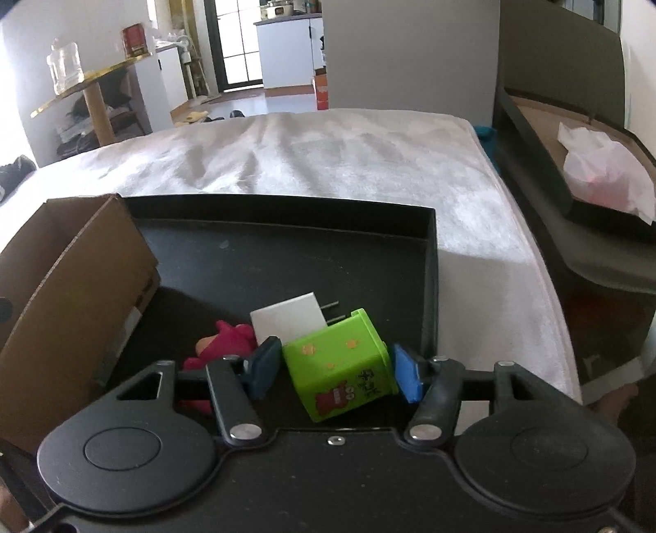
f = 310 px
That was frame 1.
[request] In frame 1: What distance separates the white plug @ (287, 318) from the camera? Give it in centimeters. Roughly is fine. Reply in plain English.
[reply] It's roughly 20cm from the lens.
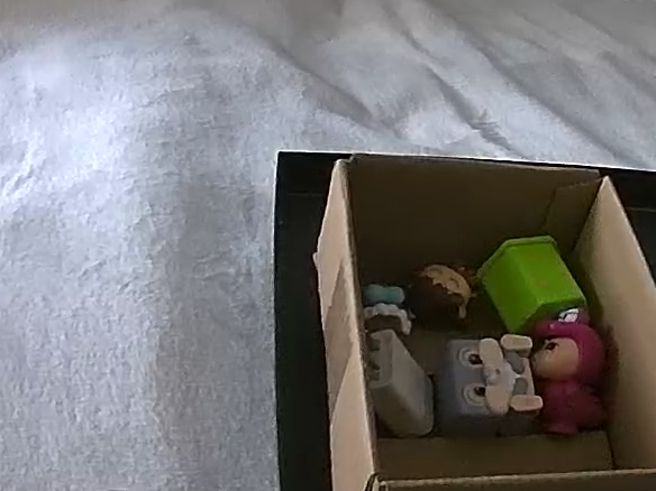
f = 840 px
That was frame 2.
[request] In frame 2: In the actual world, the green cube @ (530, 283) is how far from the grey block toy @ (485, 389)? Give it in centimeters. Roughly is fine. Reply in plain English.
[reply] Close to 7cm.
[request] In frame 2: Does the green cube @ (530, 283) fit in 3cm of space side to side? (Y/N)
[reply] N
